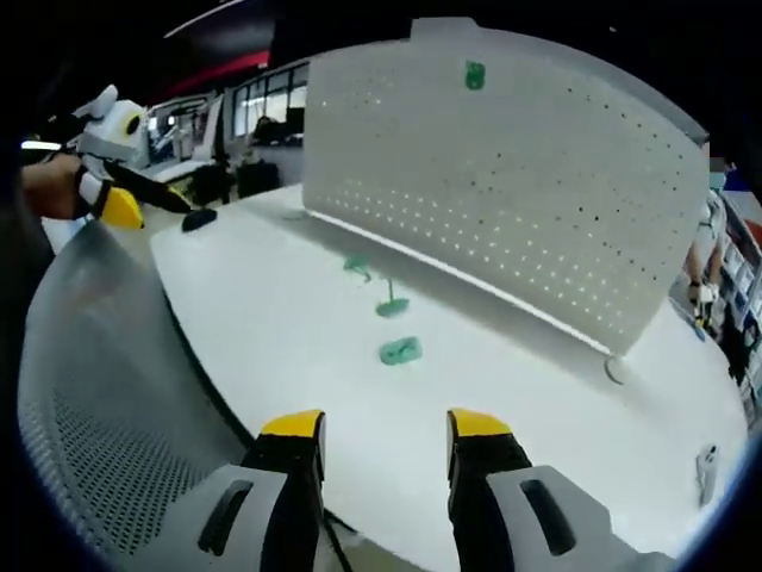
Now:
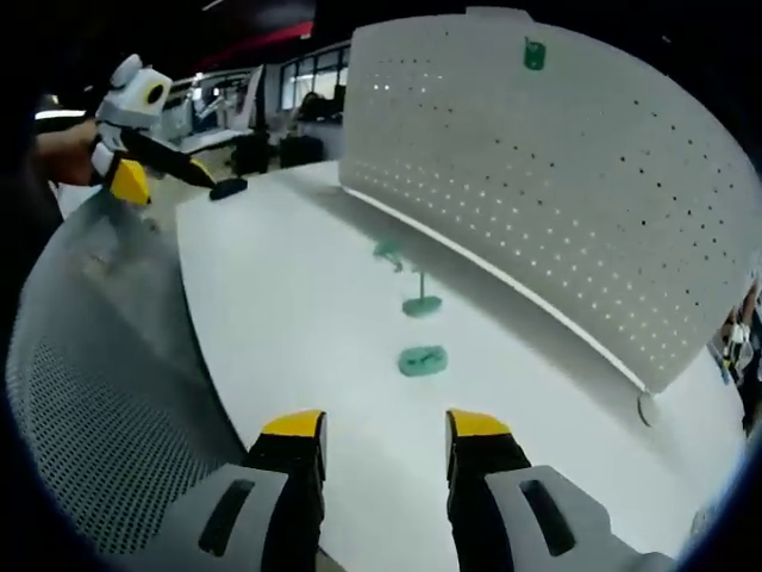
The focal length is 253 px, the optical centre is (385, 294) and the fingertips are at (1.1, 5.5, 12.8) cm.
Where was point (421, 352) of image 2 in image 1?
[398, 344]
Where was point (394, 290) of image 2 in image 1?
[365, 297]
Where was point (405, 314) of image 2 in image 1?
[378, 315]
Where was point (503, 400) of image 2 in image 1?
[477, 379]
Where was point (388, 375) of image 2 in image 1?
[369, 367]
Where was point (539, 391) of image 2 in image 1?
[509, 367]
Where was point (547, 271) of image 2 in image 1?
[500, 264]
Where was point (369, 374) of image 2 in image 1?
[355, 368]
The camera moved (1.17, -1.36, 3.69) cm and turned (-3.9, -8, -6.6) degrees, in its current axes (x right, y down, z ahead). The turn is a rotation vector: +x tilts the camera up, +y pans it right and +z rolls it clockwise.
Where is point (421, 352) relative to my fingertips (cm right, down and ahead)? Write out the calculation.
Same point in image 1: (398, 344)
Lens distortion: small
Without the rotation = (398, 344) rotated by (3.9, 8, 6.6) degrees = (429, 330)
Parallax in y = 330 - 352 = -22 px
Pixels from centre = 330 - 294 = 36 px
Depth = (focal length · move down - pixels from centre · move ahead) / parallax = (253 · (-1.36) - 36 · 3.69) / (-22) = (-344.08 - 132.84) / (-22) = -476.92 / (-22) = 21.7 cm
Right of the camera = (x - centre x) · depth / focal length = (421 - 385) · 21.7 / 253 = 3.1 cm
Down from the camera = (y - centre y) · depth / focal length = (352 - 294) · 21.7 / 253 = 5.0 cm
From the fingertips = (right, down, depth) - fingertips = (3.1, 5.0, 21.7) - (1.1, 5.5, 12.8) = (2.0, -0.5, 8.9) cm
Is that point where the fingertips would close? no
